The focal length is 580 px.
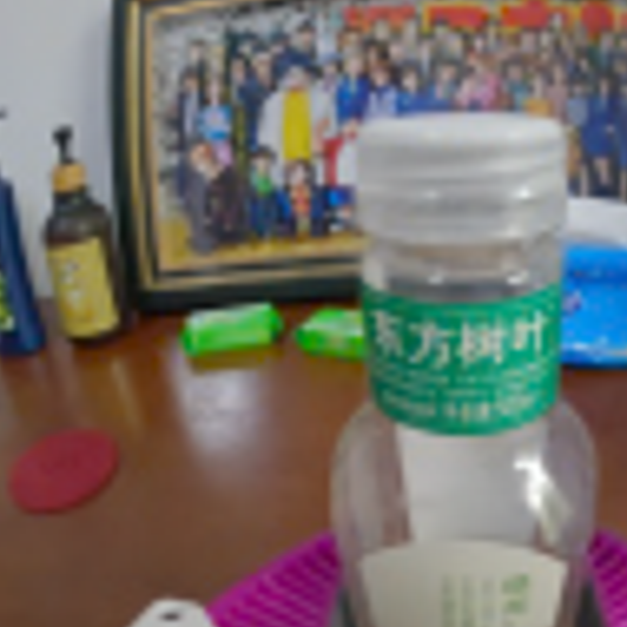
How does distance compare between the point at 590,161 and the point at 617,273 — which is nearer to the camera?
the point at 617,273

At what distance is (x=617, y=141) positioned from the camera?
1.601ft

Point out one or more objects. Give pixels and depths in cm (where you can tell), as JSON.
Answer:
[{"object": "framed group photograph", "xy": [293, 102], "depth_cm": 52.1}, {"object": "small red dish", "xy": [62, 471], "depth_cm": 35.2}, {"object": "clear plastic bottle", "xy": [465, 432]}]

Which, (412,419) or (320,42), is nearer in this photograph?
(412,419)

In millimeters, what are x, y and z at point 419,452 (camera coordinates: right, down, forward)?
(20, 27, 108)

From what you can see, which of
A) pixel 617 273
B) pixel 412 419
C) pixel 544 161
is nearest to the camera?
pixel 544 161

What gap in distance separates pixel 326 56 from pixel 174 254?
0.788 ft

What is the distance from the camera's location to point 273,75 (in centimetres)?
51.8

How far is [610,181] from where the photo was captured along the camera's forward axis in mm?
497

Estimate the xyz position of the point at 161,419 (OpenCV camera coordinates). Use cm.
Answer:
(-11.3, 7.4, 40.3)

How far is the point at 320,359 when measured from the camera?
17.88 inches

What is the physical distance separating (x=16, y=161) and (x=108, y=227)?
0.25 meters

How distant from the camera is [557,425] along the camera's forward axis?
0.350 ft

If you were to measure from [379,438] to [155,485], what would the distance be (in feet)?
0.85

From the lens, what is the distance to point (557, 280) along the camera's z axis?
0.10 meters

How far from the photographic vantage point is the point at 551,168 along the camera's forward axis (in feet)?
0.29

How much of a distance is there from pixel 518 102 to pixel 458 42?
0.08 m

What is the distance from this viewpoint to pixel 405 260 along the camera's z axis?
99 mm
